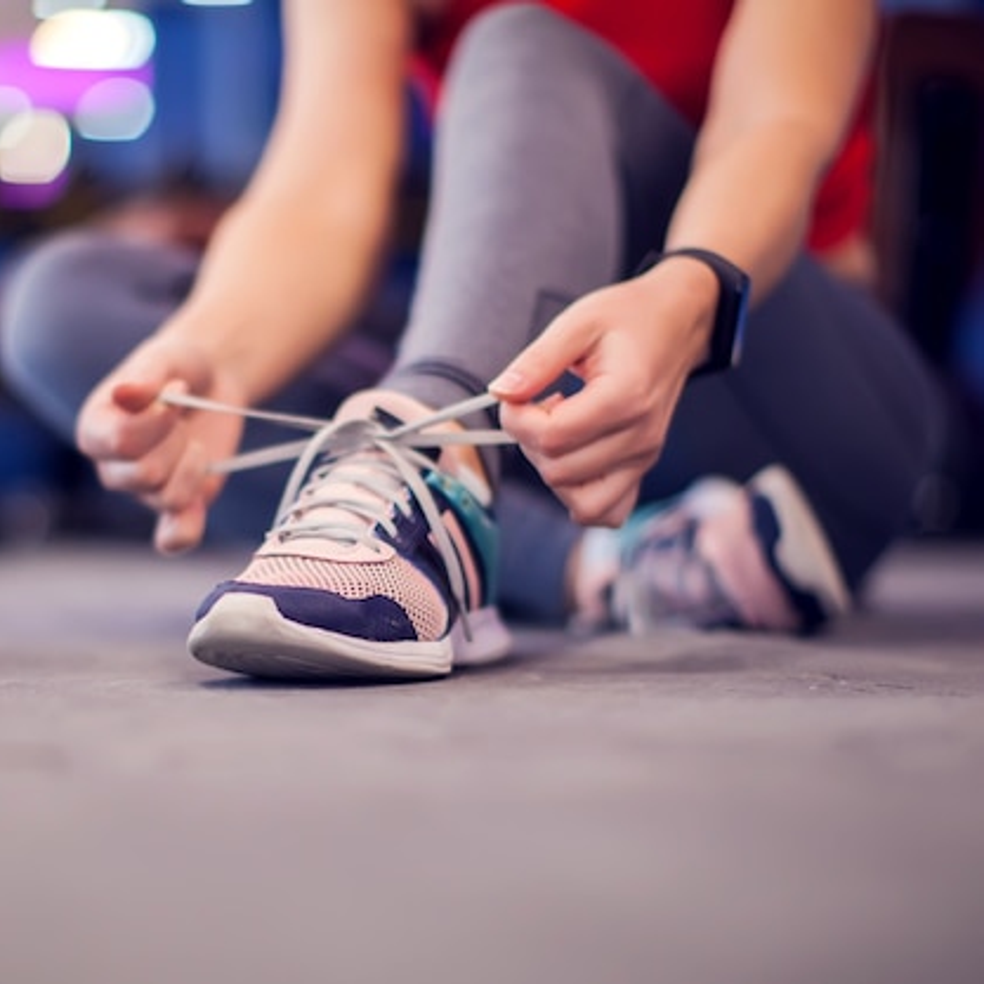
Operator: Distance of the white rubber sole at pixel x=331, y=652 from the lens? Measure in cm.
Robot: 113.1 cm
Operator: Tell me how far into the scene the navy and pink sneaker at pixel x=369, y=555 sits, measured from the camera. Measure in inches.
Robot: 45.9 in
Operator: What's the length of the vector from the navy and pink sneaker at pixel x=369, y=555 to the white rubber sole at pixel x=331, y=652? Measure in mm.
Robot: 63 mm
